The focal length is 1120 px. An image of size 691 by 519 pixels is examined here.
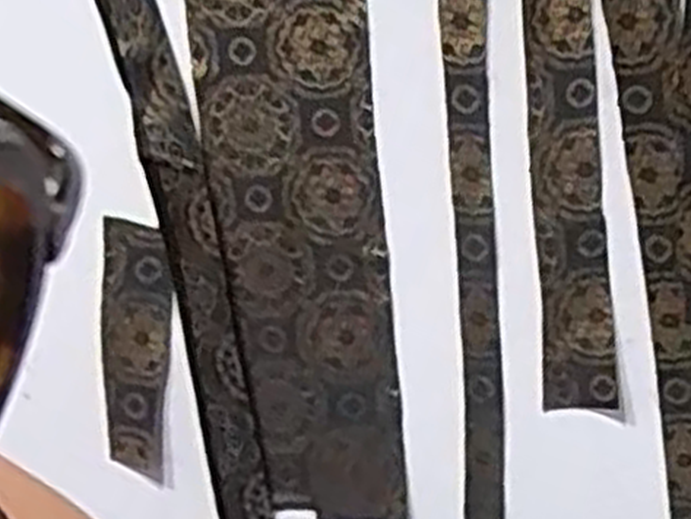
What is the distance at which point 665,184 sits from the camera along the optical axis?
684 millimetres

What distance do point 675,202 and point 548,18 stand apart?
0.140 metres

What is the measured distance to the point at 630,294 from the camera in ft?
2.310

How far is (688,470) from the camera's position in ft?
2.375

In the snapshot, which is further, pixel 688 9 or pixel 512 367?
pixel 512 367

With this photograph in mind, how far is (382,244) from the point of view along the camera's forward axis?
732 millimetres

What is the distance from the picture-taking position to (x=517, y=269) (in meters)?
0.715

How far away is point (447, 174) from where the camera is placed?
0.710 m

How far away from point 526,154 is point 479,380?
6.10 inches

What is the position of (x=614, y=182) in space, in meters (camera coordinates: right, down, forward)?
(0.168, -0.048, 0.688)

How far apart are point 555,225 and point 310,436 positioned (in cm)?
22.1

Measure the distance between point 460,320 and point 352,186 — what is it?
0.113 meters

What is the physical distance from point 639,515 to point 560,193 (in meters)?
0.220

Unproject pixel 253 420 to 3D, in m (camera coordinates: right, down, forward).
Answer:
(-0.061, 0.109, 0.772)

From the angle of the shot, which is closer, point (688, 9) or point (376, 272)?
point (688, 9)

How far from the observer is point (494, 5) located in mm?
684

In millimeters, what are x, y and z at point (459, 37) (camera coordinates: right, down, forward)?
(71, -139, 693)

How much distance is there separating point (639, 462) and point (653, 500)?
2.8 cm

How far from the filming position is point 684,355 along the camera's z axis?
0.704 metres

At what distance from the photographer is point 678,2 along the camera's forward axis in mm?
661
